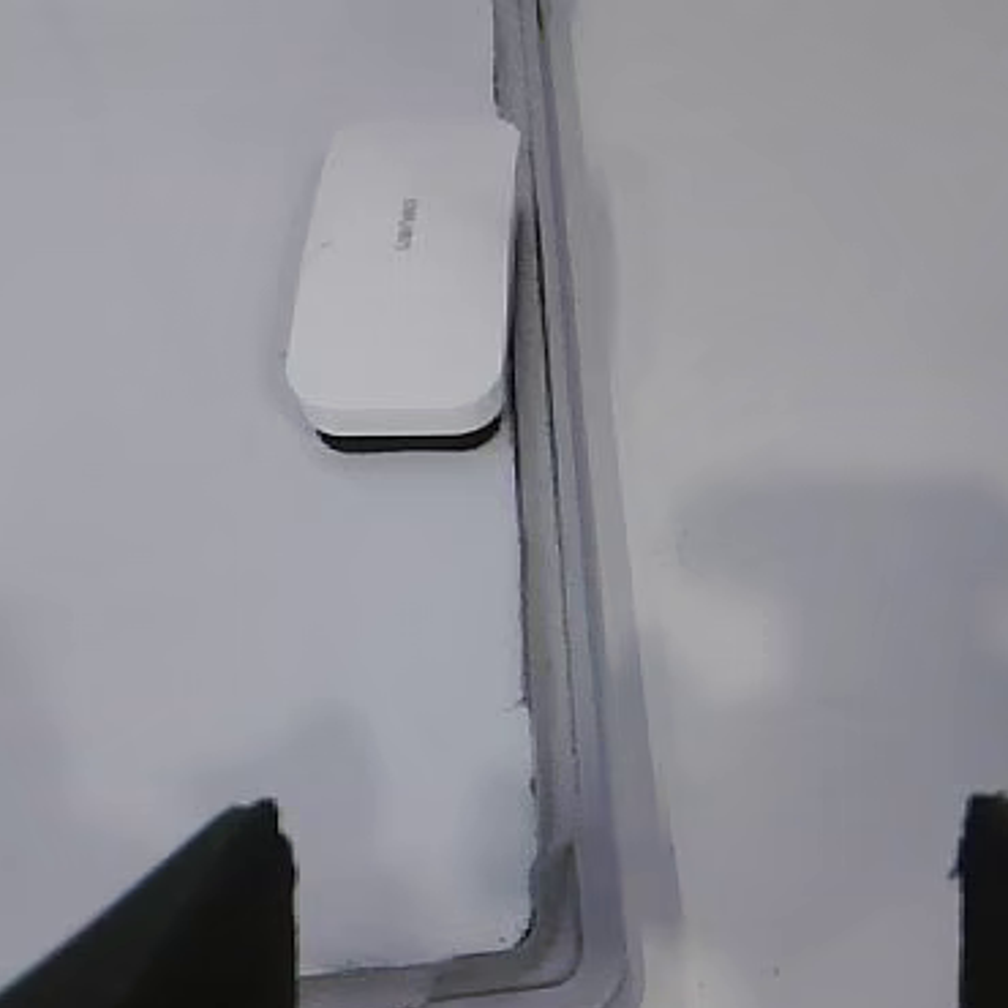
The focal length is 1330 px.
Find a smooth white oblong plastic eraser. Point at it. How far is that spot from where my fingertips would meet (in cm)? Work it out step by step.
Where the fingertips would meet: pixel (620, 884), depth ≈ 12.1 cm
Smooth white oblong plastic eraser: pixel (399, 339), depth ≈ 38.1 cm
Ahead = object depth − fingertip depth = 38.1 − 12.1 = 26.0 cm
Right of the fingertips ≈ -6.5 cm
Down from the fingertips ≈ -10.1 cm
Straight-line distance = √(ahead² + right² + down²) = √(26.0² + (-6.5)² + (-10.1)²) = 28.6 cm
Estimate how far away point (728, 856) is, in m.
0.31
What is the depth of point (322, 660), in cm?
34.3
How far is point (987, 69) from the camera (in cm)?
49.4
